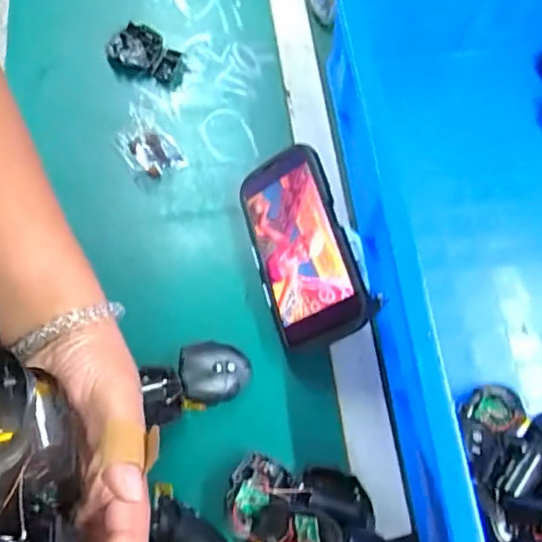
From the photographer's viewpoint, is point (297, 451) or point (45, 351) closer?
point (45, 351)

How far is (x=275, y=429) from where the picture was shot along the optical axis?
18.64 inches

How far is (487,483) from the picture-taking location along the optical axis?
387mm

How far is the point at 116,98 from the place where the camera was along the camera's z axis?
0.590 m

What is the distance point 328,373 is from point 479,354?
13.1 centimetres

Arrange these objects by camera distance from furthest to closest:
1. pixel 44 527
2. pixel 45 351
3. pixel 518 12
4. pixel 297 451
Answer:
pixel 518 12
pixel 297 451
pixel 45 351
pixel 44 527

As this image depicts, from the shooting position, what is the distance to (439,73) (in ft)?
1.924

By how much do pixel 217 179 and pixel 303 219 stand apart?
0.395 feet

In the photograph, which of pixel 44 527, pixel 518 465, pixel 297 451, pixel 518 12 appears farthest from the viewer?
pixel 518 12

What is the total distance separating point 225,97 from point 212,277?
20.4 centimetres

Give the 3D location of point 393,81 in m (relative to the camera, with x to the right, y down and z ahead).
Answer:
(0.125, -0.194, 0.563)

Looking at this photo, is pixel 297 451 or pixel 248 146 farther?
pixel 248 146

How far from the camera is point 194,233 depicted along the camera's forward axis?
519 mm

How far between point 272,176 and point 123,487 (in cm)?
32.6

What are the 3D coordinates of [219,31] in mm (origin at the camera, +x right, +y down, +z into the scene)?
(-57, -268, 612)

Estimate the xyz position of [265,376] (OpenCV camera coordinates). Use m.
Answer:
(-0.005, 0.095, 0.487)

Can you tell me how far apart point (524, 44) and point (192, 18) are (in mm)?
363

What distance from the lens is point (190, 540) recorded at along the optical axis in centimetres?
37.3

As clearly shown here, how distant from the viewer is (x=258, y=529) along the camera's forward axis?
1.345ft

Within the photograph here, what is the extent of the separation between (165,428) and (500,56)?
513mm

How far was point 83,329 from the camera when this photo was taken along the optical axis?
0.908ft

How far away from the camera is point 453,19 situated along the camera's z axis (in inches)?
21.95

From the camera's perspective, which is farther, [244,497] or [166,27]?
[166,27]
